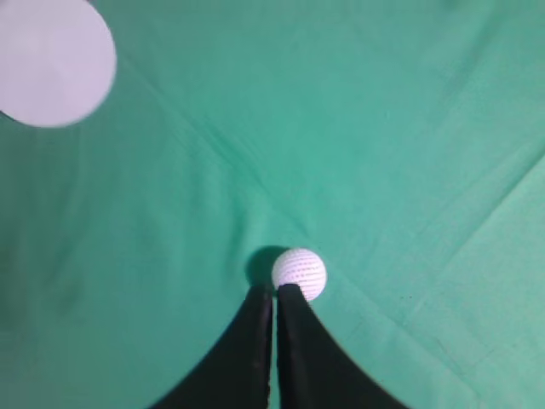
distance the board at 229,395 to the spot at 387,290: no board in this image
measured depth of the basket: not in the image
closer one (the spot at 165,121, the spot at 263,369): the spot at 263,369
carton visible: false
